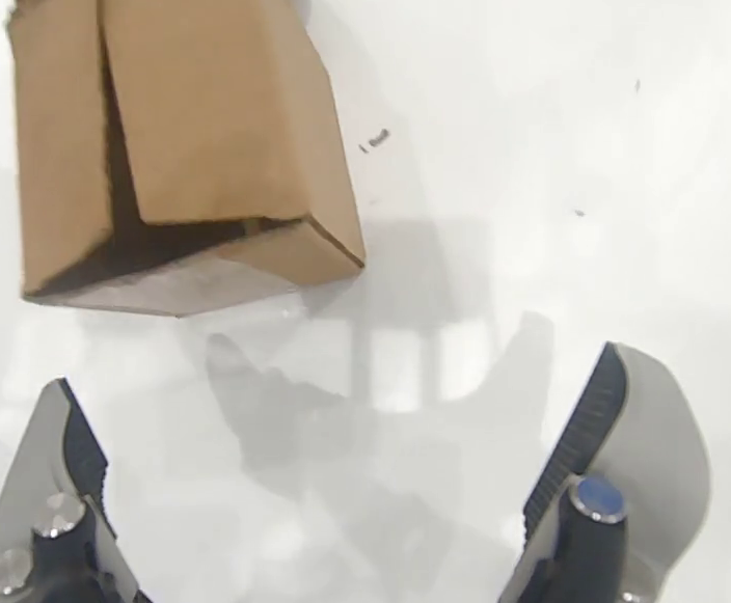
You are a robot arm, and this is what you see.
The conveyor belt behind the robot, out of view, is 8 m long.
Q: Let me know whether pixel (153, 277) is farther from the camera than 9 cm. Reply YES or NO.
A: YES
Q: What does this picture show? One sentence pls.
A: A wrist-camera view of an open two-finger gripper over a white surface, with a brown cardboard box at the upper left.
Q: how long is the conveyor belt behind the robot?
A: 8 m long
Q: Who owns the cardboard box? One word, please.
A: Unknown
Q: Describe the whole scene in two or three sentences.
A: A brown cardboard box with partly open flaps sits on a white surface at the upper left. Two grey and black gripper fingers reach in from the bottom corners, and their shadow falls on the surface between them. A few small dark specks are scattered to the right of the box.
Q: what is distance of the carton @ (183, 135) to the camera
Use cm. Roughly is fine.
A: about 11 cm
